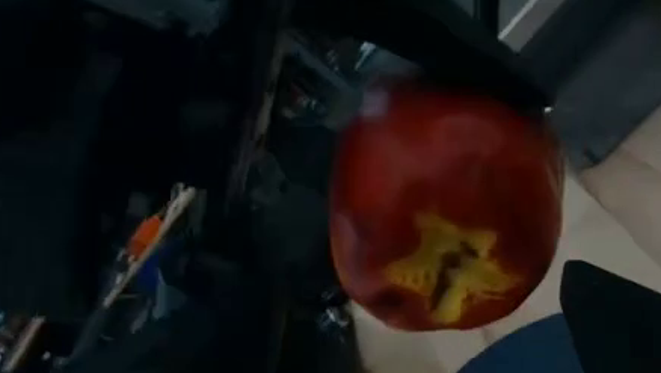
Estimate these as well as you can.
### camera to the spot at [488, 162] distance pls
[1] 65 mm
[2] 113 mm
[2] 113 mm

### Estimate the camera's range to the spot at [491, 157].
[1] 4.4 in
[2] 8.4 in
[1] 4.4 in

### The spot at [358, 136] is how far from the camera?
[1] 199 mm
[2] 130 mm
[2] 130 mm

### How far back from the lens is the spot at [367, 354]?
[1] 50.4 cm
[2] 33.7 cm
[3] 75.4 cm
[1] 50.4 cm

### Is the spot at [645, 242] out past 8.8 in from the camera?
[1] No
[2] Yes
[2] Yes

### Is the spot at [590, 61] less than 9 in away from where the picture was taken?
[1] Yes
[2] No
[2] No

